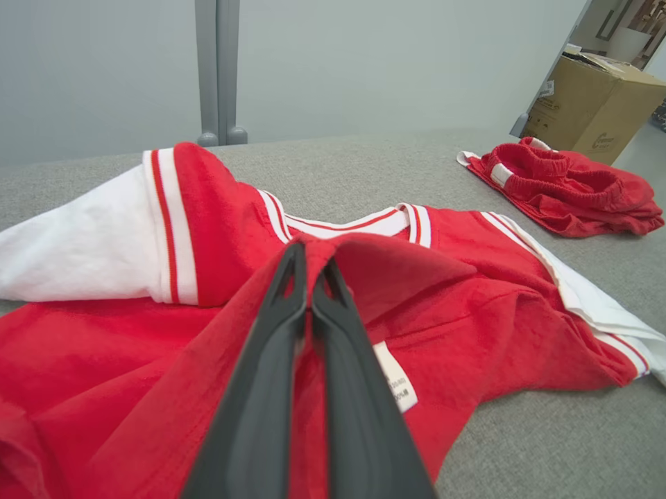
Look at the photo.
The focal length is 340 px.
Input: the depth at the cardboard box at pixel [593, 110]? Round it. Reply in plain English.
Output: It's about 93 cm away.
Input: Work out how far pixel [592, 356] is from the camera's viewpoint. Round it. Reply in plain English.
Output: 20 cm from the camera.
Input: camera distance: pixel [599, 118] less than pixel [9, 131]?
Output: no
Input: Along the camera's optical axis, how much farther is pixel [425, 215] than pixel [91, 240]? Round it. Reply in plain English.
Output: Just about 12 cm.
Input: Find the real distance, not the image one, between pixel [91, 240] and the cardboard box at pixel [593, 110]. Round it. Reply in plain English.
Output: ~118 cm
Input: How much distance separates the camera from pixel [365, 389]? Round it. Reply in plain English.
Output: Roughly 6 cm from the viewpoint.
